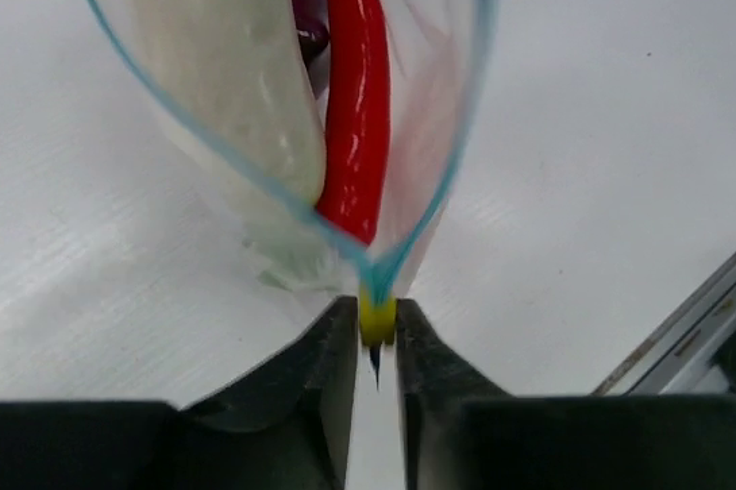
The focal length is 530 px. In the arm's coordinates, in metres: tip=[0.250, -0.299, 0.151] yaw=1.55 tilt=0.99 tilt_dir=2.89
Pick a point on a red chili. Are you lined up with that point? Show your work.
Red chili: pixel (358, 100)
Going straight down, the gripper lands at: (301, 295)
Offset right in the picture ≈ 0.005 m
Offset up in the picture ≈ 0.071 m
Picture right, in the arm's axes = (cos(yaw), sin(yaw)) = (cos(1.55), sin(1.55)) = (0.021, 1.000)
Picture up, in the arm's axes = (-sin(yaw), cos(yaw)) = (-1.000, 0.021)
Move = offset right * picture right + offset up * picture up = 0.005 * (0.021, 1.000) + 0.071 * (-1.000, 0.021) = (-0.071, 0.006) m
New position = tip + move = (0.250, -0.299) + (-0.071, 0.006) = (0.179, -0.293) m
Length of the move = sqrt((-0.071)^2 + 0.006^2) = 0.071 m
Lined up (within 0.02 m)? 0.071 >= 0.02, so no
